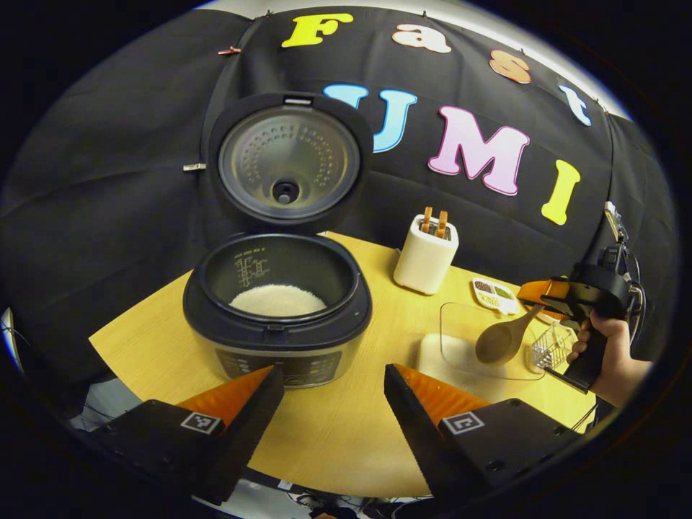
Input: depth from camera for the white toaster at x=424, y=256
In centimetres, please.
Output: 52.6 centimetres
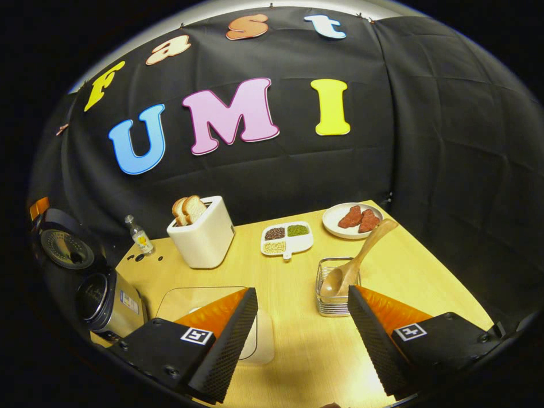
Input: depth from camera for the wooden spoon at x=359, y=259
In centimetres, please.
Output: 27.0 centimetres
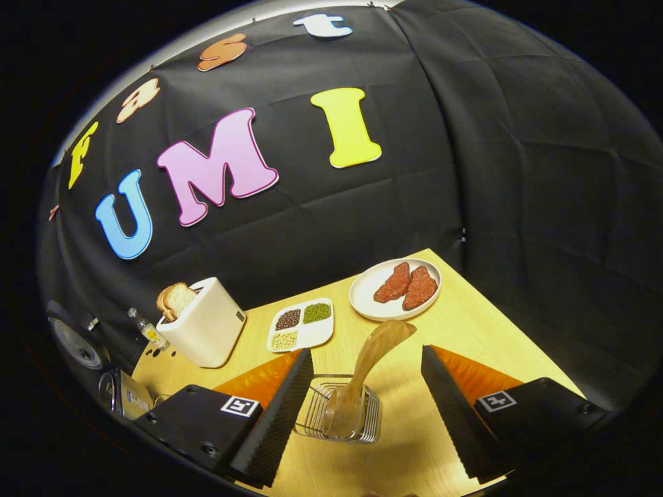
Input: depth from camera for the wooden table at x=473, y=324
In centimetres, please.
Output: 29.2 centimetres
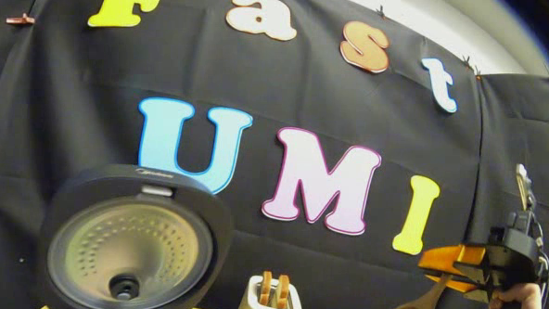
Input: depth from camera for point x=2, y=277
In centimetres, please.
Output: 56.2 centimetres
